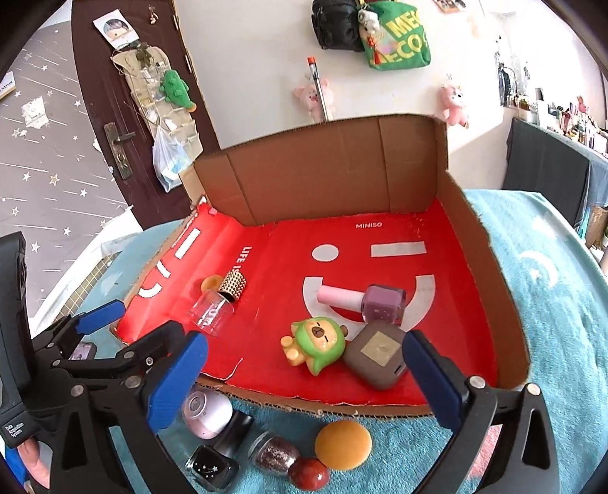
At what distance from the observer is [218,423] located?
13.4 centimetres

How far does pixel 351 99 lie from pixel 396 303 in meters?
1.238

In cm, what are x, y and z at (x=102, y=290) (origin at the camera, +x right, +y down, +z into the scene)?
(-45.3, 8.7, 38.2)

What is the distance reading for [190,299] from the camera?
10.56 inches

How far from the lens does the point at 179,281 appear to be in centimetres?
28.0

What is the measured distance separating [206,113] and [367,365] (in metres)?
1.557

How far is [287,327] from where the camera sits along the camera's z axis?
21.3cm

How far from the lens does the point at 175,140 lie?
0.877 meters

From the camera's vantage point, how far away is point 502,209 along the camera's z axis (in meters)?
0.275

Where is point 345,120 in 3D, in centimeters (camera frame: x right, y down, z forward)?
(4.9, -15.2, 25.0)

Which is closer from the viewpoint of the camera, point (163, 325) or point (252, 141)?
point (163, 325)

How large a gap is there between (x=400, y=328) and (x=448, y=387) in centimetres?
13.2

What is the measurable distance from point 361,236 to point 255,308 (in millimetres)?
159

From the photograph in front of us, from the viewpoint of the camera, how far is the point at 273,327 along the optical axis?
0.217m

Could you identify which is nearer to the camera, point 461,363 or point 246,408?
point 461,363

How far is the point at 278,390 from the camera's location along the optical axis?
165mm

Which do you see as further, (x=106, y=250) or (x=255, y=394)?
(x=106, y=250)
